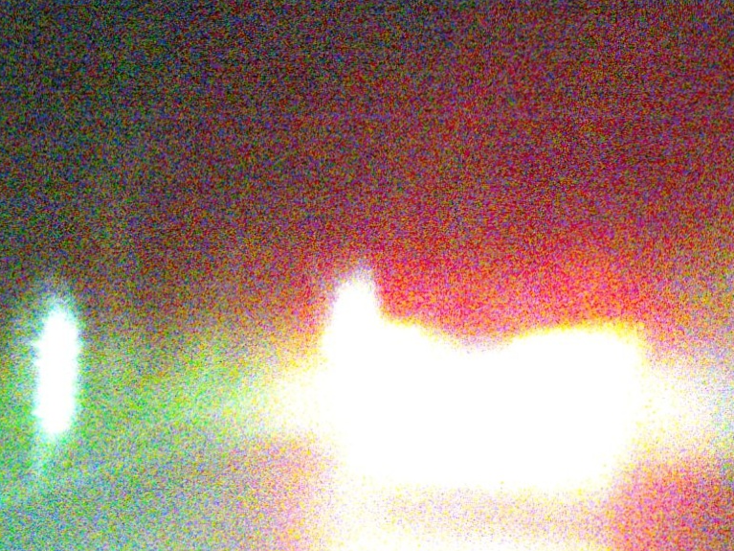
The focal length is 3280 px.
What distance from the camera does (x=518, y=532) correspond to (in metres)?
19.4

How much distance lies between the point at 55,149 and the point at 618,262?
13.9 m

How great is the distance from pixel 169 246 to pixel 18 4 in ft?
19.7

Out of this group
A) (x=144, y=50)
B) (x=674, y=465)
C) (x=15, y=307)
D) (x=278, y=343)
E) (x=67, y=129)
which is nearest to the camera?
(x=674, y=465)

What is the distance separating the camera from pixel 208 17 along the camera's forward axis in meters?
40.0

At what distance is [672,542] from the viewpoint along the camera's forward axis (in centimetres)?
1927

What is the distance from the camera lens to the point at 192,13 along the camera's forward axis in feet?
132

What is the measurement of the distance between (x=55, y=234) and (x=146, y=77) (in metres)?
3.73

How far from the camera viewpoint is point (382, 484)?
19.5 meters

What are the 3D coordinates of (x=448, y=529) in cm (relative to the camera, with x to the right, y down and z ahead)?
(48, 149, 1936)

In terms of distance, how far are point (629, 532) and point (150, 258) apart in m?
23.2

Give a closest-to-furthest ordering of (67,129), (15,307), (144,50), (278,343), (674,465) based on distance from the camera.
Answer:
(674,465)
(15,307)
(144,50)
(67,129)
(278,343)

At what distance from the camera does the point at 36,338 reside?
118ft

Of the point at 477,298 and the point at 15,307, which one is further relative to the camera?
the point at 15,307

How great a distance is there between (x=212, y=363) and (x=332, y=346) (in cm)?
194

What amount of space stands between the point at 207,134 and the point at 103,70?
1.89 metres

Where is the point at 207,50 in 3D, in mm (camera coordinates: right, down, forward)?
(-1931, -2706, 39766)

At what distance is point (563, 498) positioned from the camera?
19.3 m

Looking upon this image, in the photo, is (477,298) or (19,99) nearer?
(477,298)

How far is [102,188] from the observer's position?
42.0 m

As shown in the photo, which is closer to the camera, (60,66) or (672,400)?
(672,400)

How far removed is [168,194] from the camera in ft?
138

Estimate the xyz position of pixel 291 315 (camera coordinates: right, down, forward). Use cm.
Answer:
(-104, 54, 4488)
